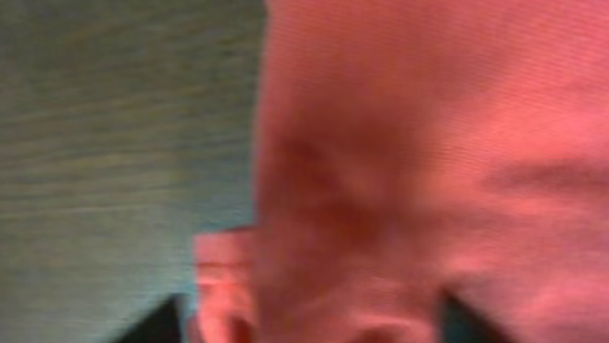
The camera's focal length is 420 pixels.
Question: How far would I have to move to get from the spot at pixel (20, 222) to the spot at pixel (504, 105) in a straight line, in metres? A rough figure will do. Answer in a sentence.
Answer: In the real scene, the spot at pixel (20, 222) and the spot at pixel (504, 105) are separated by 0.21 metres, point to point.

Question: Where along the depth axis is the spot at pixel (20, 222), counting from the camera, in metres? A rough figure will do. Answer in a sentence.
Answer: In camera coordinates, the spot at pixel (20, 222) has a depth of 0.20 metres.

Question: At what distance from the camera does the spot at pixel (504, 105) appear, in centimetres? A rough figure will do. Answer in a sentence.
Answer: Seen from the camera, the spot at pixel (504, 105) lies at a depth of 9 centimetres.

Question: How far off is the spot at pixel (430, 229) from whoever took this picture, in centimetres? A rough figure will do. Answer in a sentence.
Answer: From the viewpoint of this photo, the spot at pixel (430, 229) is 10 centimetres away.

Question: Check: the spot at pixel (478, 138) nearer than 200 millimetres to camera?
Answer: Yep

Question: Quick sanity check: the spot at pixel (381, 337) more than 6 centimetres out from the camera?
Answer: Yep

